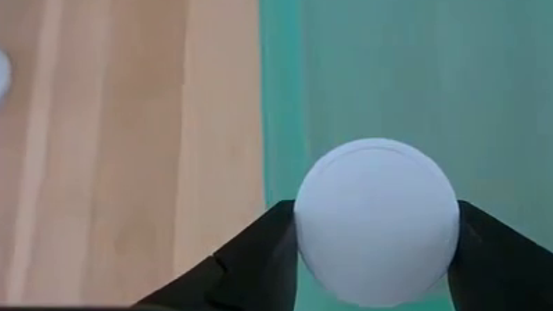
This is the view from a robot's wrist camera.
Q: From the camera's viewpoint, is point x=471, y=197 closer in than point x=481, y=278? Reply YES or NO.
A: NO
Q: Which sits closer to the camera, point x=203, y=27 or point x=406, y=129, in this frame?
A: Closer: point x=406, y=129
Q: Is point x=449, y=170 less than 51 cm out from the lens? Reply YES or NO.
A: YES
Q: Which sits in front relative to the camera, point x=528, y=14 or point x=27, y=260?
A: Looks like point x=528, y=14.
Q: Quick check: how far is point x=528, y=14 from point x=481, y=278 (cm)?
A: Just about 19.8 cm.
